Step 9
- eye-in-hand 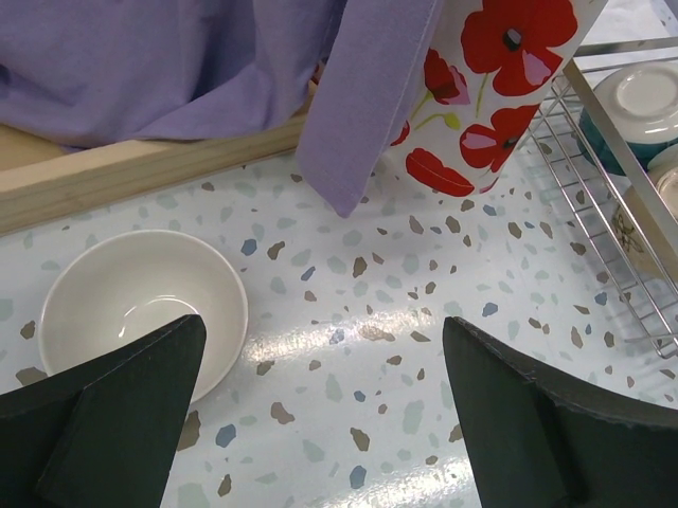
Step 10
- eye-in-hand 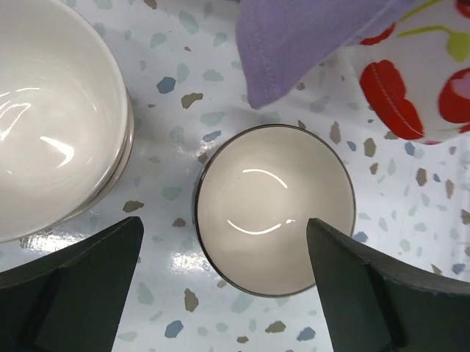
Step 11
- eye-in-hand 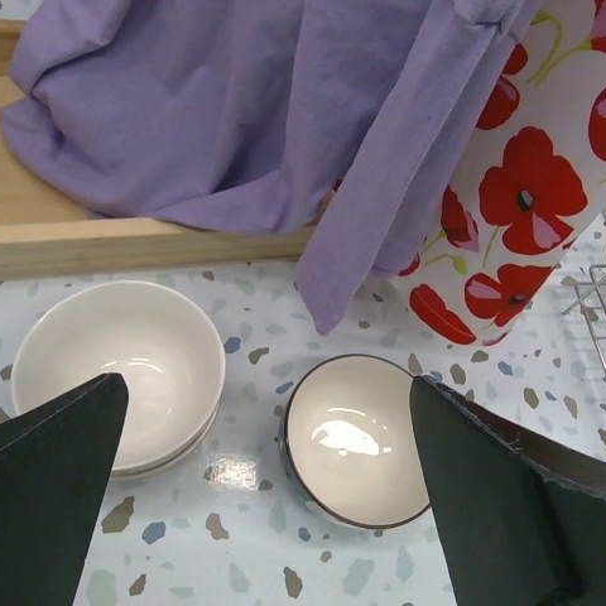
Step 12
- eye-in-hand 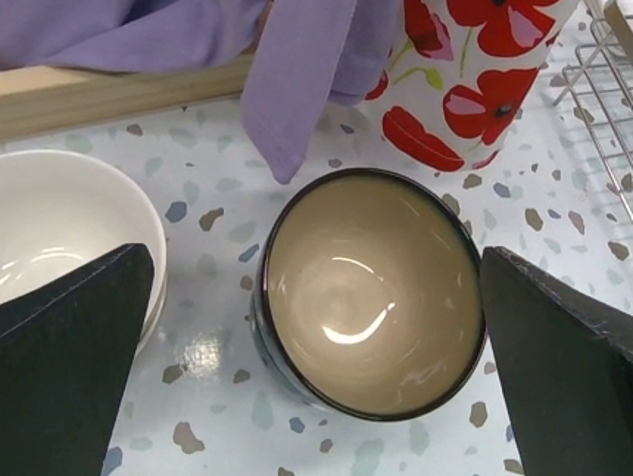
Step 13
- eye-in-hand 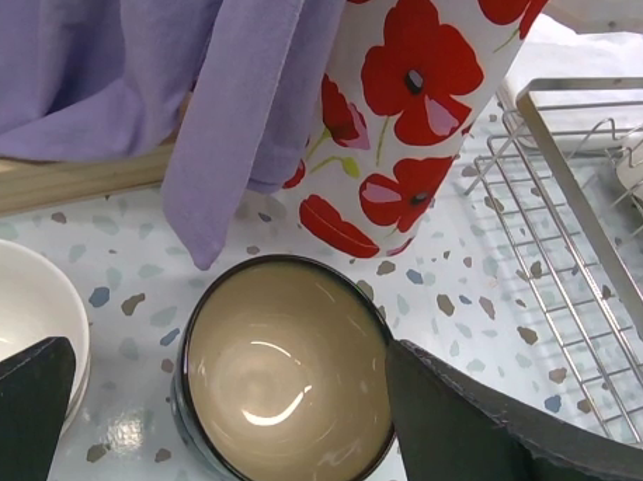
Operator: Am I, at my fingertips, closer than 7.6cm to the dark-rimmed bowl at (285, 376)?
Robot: No.
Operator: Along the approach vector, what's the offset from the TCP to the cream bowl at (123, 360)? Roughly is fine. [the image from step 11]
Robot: 11cm.
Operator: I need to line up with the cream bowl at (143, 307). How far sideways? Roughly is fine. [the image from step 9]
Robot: Left by 14cm.
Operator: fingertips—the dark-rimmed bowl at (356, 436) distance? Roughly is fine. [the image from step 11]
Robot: 25cm.
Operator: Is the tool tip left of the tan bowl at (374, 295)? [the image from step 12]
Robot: Yes.
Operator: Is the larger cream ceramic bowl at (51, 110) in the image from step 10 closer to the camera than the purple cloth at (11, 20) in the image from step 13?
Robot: Yes.
